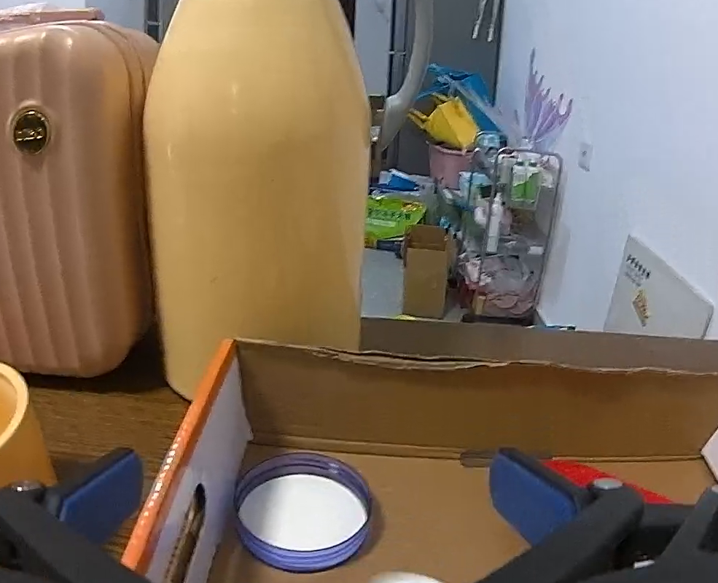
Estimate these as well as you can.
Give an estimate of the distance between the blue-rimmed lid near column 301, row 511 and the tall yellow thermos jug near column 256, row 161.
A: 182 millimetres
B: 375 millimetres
A: 182 millimetres
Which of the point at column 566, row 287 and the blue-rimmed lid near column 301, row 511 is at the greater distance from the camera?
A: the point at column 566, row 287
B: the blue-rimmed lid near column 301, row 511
A: the point at column 566, row 287
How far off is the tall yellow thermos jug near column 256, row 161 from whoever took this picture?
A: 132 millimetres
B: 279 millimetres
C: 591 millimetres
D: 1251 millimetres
B: 279 millimetres
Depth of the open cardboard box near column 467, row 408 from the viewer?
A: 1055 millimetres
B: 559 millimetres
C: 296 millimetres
C: 296 millimetres
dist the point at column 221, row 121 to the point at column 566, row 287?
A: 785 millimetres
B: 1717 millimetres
B: 1717 millimetres
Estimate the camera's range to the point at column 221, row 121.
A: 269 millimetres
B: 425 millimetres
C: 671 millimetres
A: 269 millimetres
